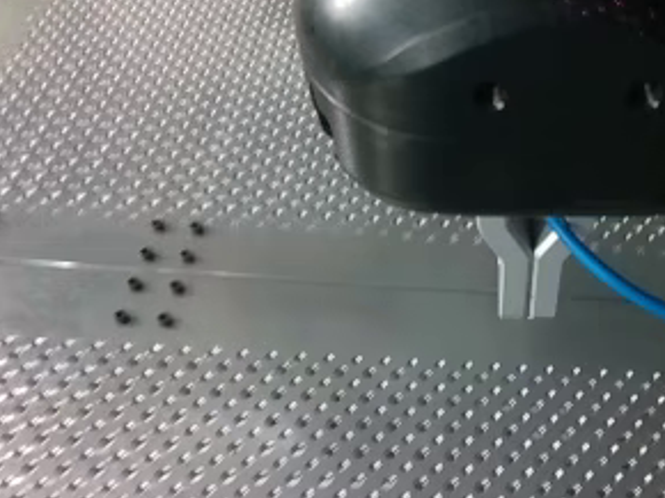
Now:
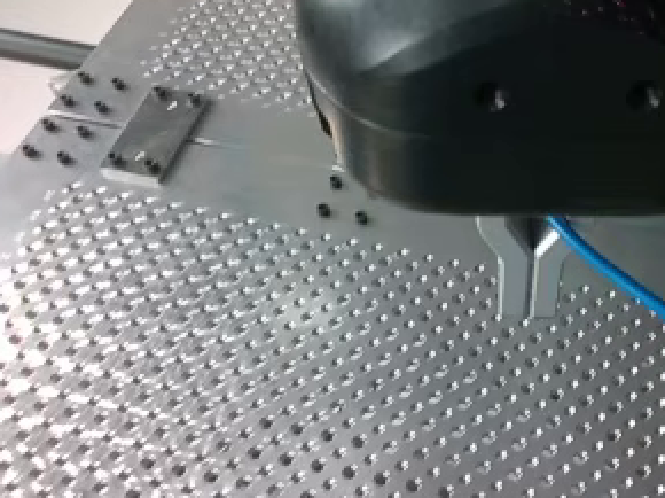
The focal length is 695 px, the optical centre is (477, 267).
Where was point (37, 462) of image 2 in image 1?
out of view
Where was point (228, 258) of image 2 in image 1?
[14, 390]
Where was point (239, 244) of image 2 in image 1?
[27, 372]
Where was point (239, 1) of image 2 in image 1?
[26, 103]
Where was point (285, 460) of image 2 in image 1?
out of view
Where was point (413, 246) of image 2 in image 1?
[227, 345]
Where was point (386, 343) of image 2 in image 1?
[199, 458]
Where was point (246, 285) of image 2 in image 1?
[36, 418]
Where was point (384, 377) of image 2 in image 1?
out of view
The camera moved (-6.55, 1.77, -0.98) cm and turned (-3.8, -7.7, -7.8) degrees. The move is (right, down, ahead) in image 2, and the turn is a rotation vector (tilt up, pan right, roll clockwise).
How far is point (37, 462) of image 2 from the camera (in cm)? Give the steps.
Match in image 1: out of view, so can't triangulate
Depth by eye ≈ 42.0 cm
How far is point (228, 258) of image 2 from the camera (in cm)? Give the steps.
Match in image 1: (14, 390)
Lens distortion: small
Without the rotation = (14, 390) rotated by (3.8, 7.7, 7.8) degrees = (133, 283)
Parallax in x = 133 - 228 = -95 px
Pixels from centre = 133 - 477 = -344 px
Depth = (focal length · move right - pixels from centre · move ahead) / parallax = (695 · (-6.55) - (-344) · (-0.98)) / (-95) = (-4552.25 - 337.12) / (-95) = -4889.37 / (-95) = 51.5 cm
